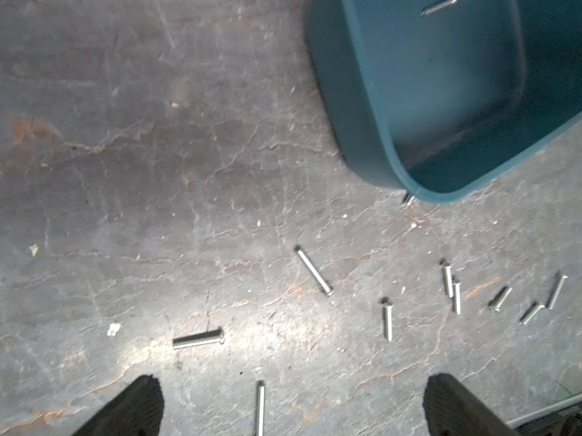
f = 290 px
**In this picture, the screw at pixel (536, 307) is left of the gripper or right?**
right

**Tell me the distance from the viewpoint to the screw at pixel (536, 307). I need it in centimeters.**
~32.9 cm

